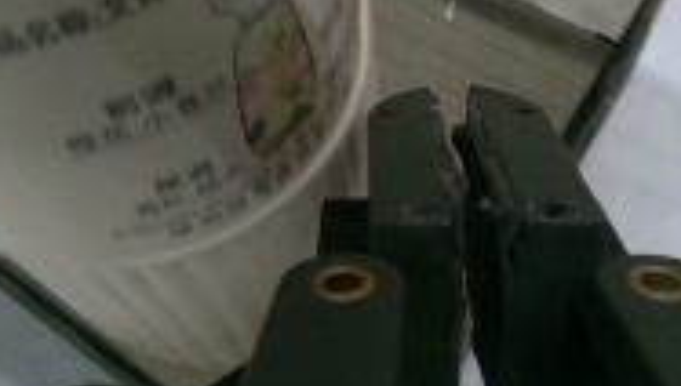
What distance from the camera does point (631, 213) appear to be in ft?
0.68

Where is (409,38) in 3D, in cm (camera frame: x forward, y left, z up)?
(23.4, -2.1, 4.7)

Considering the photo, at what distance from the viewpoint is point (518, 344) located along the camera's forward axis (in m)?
0.08

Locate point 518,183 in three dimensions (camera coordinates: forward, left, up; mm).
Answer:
(83, -19, 1)

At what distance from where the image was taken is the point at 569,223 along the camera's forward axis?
0.249 ft

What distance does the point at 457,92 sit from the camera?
225mm

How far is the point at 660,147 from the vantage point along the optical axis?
0.699 feet

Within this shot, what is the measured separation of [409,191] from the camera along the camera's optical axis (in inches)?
3.34

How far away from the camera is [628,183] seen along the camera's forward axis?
0.21m

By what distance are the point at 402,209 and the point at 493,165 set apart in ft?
0.05

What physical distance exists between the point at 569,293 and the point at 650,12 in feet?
0.29

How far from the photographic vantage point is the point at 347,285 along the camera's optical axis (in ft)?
0.24

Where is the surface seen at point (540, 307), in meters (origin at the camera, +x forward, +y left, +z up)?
(0.078, -0.020, -0.011)

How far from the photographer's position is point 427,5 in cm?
23.8

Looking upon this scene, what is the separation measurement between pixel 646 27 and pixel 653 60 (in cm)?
8.7
